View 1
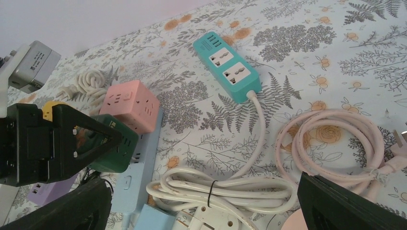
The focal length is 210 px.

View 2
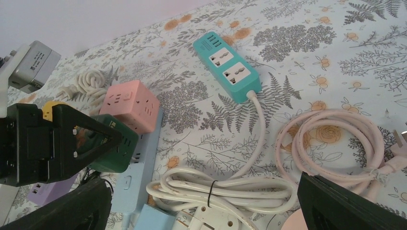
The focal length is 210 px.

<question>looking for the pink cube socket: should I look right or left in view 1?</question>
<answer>left</answer>
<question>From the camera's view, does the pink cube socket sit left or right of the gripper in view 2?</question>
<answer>left</answer>
